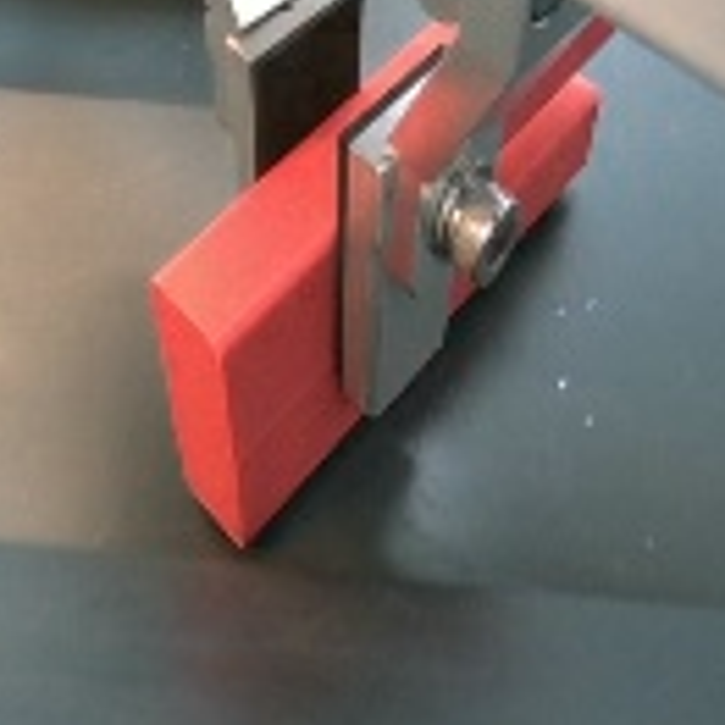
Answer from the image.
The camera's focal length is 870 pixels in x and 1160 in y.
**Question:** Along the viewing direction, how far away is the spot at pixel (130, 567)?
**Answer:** 5.1 in

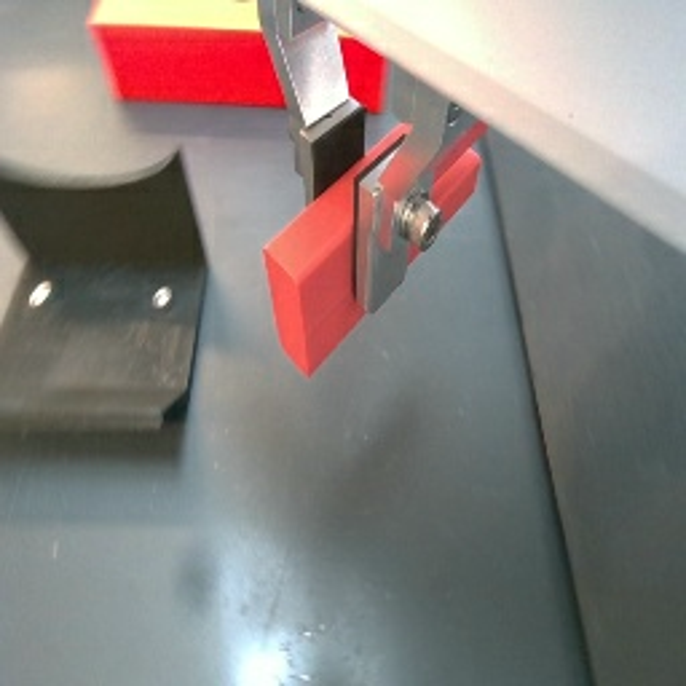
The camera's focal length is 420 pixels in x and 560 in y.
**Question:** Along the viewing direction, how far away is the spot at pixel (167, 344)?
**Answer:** 9.9 in

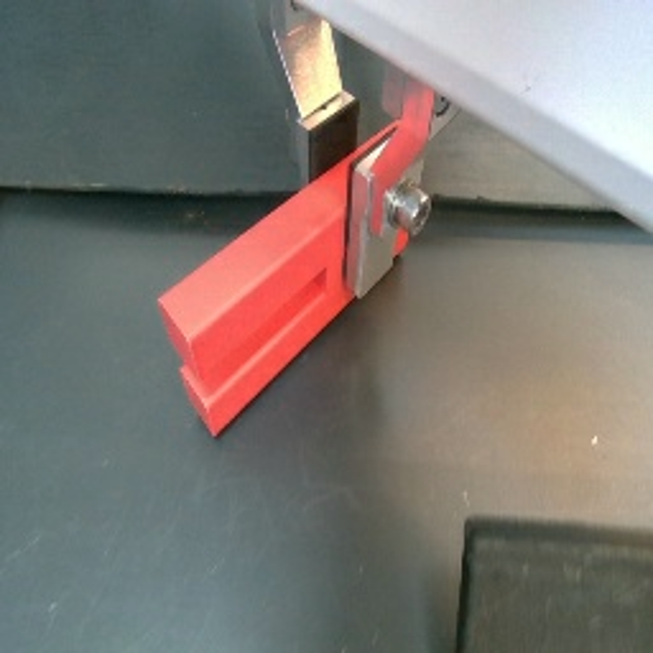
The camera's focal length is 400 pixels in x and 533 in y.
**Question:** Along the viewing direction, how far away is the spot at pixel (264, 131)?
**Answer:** 7.1 in

